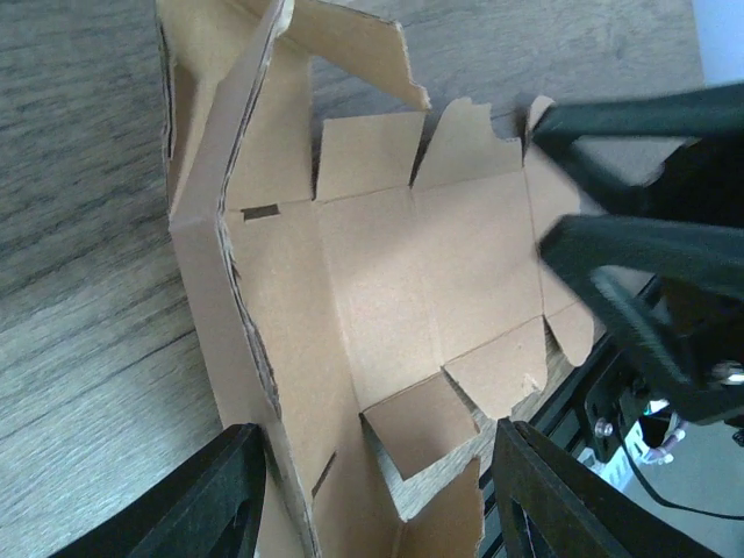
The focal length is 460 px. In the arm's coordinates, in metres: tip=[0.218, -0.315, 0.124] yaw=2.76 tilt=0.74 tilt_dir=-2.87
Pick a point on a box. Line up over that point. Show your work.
Box: pixel (350, 290)
Where the gripper would land: (217, 364)
Error right in the image ≈ 0.063 m
Error up in the image ≈ 0.029 m
Image right, in the arm's axes = (cos(yaw), sin(yaw)) = (cos(2.76), sin(2.76)) = (-0.928, 0.372)
Image up, in the arm's axes = (-sin(yaw), cos(yaw)) = (-0.372, -0.928)
Move = error right × image right + error up × image up = 0.063 × (-0.928, 0.372) + 0.029 × (-0.372, -0.928) = (-0.069, -0.003) m
Goal = tip + move = (0.218, -0.315) + (-0.069, -0.003) = (0.149, -0.318) m
Length of the move = √((-0.069)² + (-0.003)²) = 0.069 m
Lined up already (within 0.02 m)? 0.069 ≥ 0.02, so no
